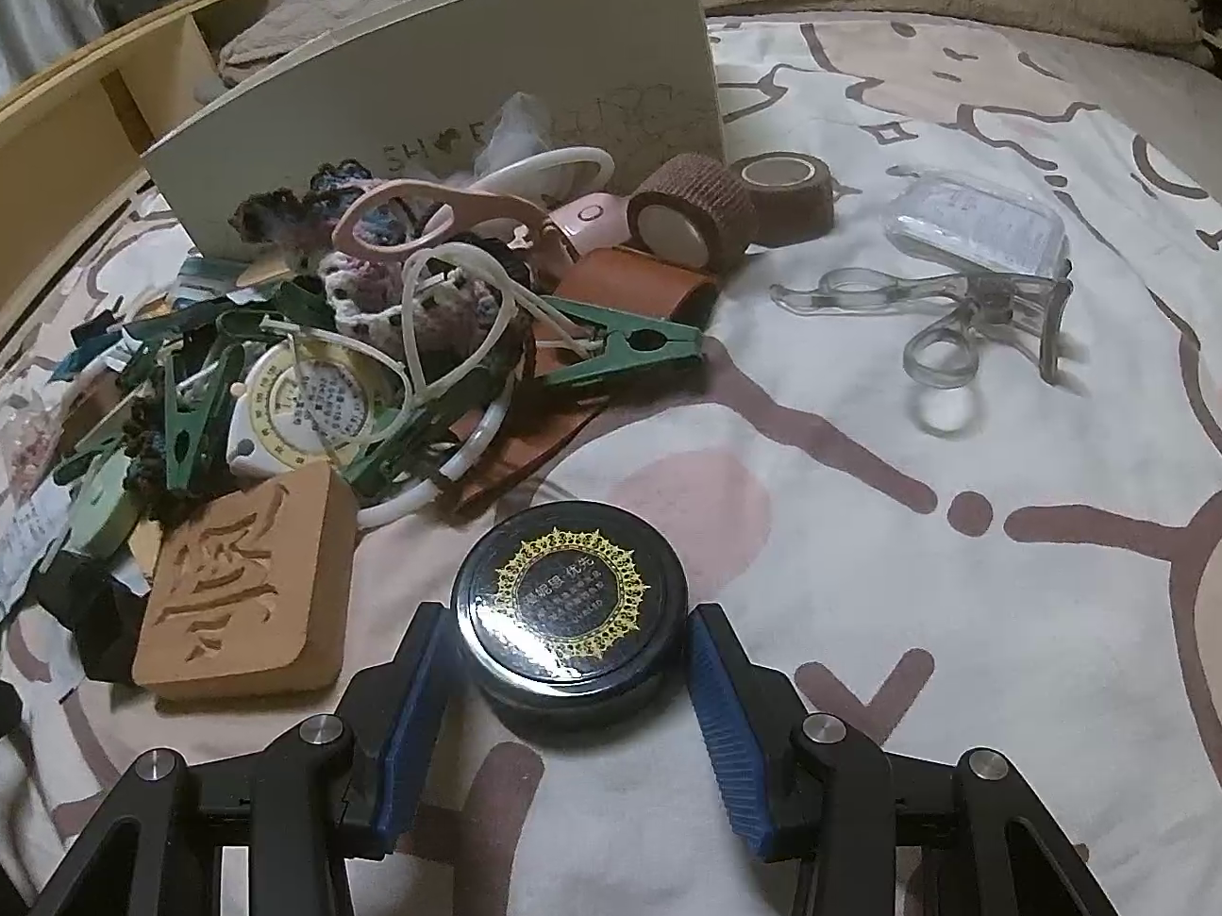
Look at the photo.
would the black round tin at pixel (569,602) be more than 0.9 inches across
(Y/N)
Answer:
Y
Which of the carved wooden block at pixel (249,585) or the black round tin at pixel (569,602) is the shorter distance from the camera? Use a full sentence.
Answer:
Of the two, the carved wooden block at pixel (249,585) and the black round tin at pixel (569,602), the one nearest the camera is the black round tin.
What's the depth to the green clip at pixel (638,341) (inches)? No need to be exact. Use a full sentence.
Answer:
Relative to the camera, the green clip at pixel (638,341) sits at a depth of 6 inches.
